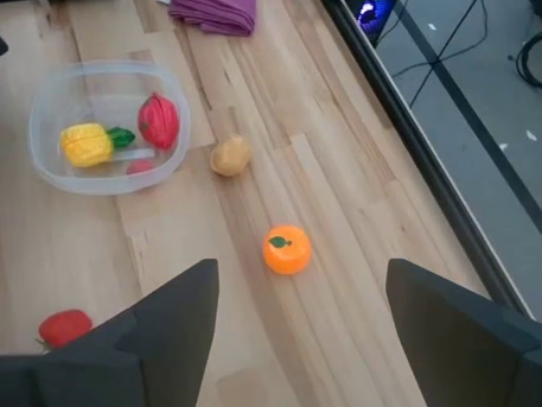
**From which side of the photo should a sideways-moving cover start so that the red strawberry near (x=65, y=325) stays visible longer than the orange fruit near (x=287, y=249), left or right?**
right

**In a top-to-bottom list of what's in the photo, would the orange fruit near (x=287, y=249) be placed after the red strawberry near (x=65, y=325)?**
no

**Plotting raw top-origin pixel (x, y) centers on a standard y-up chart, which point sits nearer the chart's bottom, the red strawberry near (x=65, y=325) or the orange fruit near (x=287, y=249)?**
the orange fruit

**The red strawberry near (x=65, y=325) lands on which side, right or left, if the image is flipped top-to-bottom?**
left

